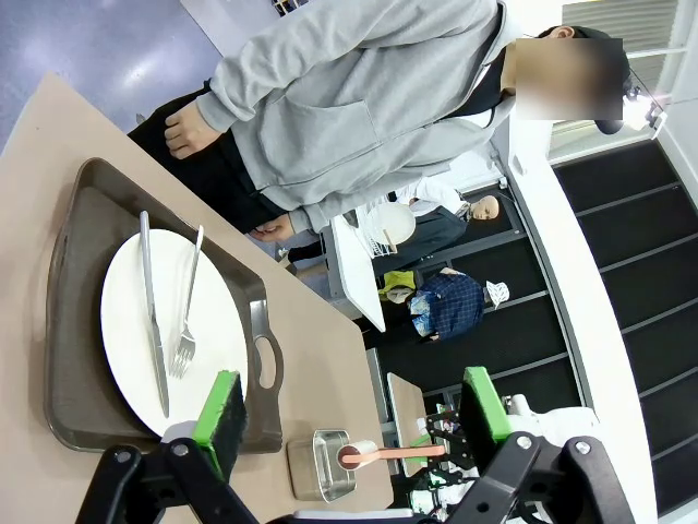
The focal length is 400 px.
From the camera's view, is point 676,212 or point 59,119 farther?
point 676,212

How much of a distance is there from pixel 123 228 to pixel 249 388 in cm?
29.0

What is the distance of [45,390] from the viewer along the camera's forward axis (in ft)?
0.78

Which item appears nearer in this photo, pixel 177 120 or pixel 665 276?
pixel 177 120

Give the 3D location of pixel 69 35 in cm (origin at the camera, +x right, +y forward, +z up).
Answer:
(-122.8, 121.6, 102.3)

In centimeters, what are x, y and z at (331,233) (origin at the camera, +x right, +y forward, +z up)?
(-6.2, 145.8, 12.8)

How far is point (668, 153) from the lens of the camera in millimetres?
3265

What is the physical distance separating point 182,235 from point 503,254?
4141 mm

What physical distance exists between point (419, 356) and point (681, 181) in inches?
142.24

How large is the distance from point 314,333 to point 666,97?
14.109 ft

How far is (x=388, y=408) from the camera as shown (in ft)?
7.26

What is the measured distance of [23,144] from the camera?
0.27m

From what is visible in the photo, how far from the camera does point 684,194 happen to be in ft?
10.18

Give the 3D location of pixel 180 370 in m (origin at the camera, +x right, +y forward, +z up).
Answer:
(-0.189, 0.412, -0.116)

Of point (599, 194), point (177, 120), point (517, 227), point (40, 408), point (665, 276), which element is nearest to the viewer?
point (40, 408)

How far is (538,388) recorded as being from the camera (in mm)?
3610

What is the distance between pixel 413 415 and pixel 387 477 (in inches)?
53.25

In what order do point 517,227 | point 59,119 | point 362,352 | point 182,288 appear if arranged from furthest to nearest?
point 517,227 > point 362,352 > point 182,288 > point 59,119

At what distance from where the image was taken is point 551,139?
143.92 inches

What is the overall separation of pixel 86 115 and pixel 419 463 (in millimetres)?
2332

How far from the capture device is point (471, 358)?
403.6 cm

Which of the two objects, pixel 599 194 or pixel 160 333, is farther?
pixel 599 194

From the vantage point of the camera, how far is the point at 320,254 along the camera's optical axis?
11.098 ft
